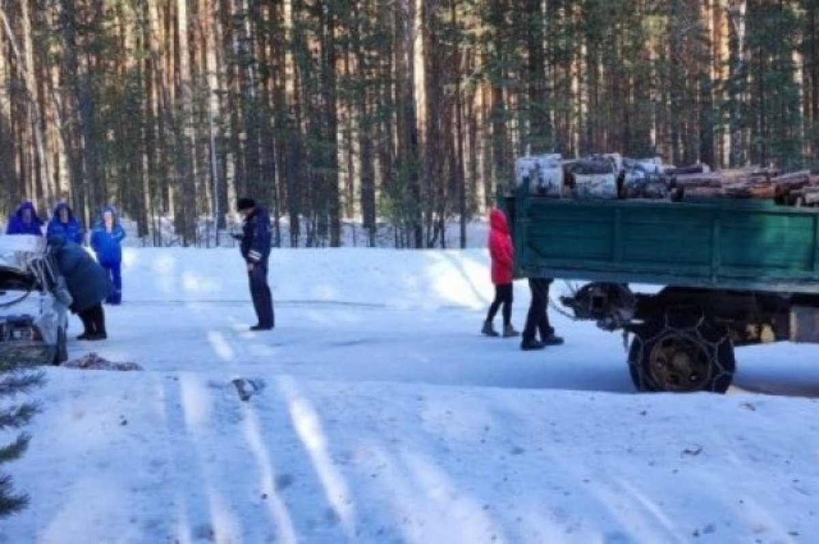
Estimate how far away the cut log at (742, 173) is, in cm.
831.2
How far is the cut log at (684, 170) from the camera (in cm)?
885.9
